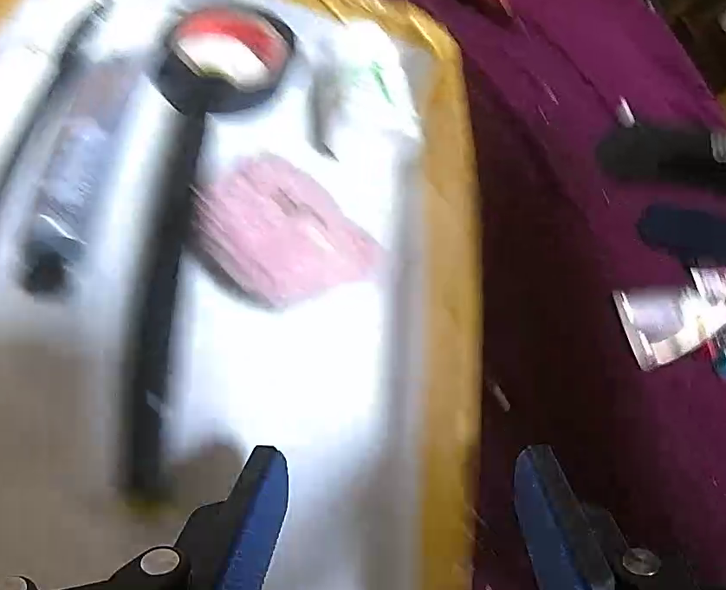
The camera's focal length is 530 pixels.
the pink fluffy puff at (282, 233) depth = 16.5 centimetres
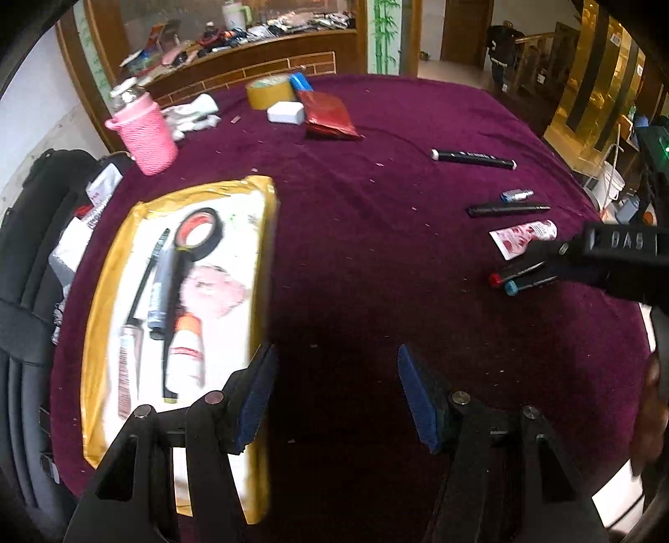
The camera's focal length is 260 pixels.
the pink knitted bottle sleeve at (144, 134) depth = 26.7 centimetres
